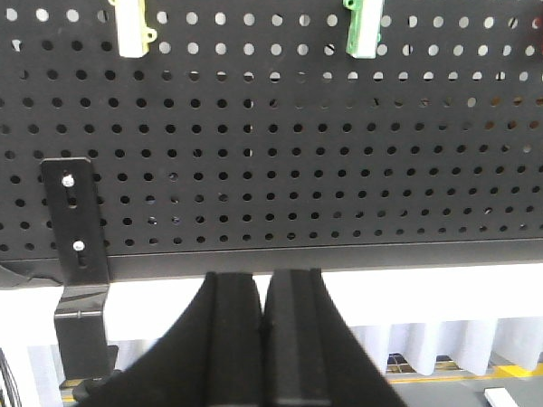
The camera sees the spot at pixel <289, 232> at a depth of 31 centimeters.
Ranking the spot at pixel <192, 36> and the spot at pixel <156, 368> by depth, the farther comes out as the spot at pixel <192, 36>.
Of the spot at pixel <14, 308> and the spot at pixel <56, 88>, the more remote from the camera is the spot at pixel <14, 308>.
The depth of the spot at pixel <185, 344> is 8 centimeters.
